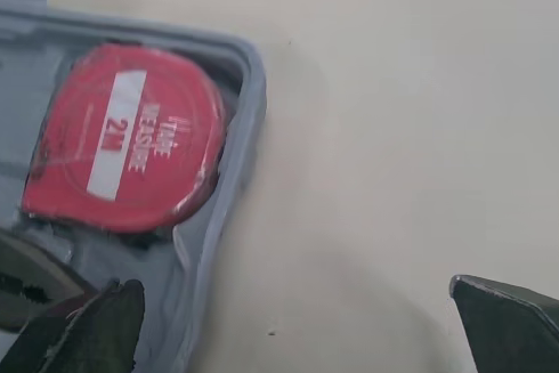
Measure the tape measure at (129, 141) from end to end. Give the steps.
Real span ≈ 5.7 cm
Endpoints: (110, 231), (149, 49)
Span in the image = √((149 - 110)² + (231 - 49)²) = 186 px
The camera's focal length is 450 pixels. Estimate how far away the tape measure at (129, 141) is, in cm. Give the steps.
Distance = focal length · real span / span in the image = 450 · 5.7 / 186 = 13.8 cm
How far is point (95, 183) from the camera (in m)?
0.129
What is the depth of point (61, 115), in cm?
13.5
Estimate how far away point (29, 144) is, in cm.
14.3
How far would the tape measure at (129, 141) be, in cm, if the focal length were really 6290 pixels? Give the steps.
Distance = focal length · real span / span in the image = 6290 · 5.7 / 186 = 192.8 cm
